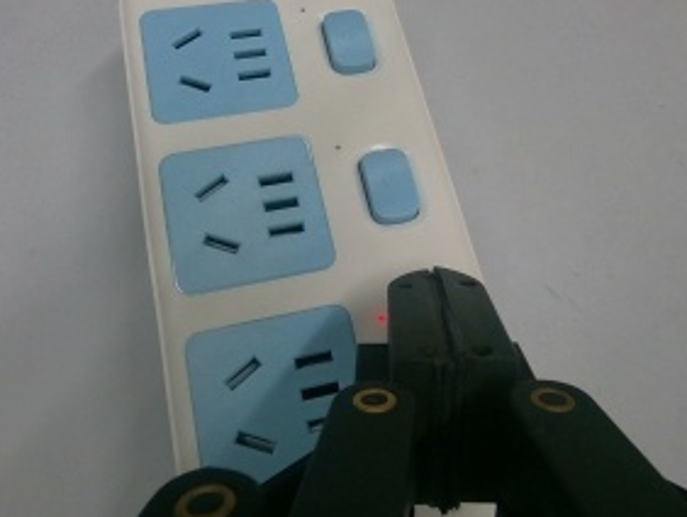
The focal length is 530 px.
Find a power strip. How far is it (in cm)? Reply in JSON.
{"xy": [300, 208], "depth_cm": 12.2}
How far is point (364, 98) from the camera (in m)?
0.134
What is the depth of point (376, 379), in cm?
8.3
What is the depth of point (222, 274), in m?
0.116
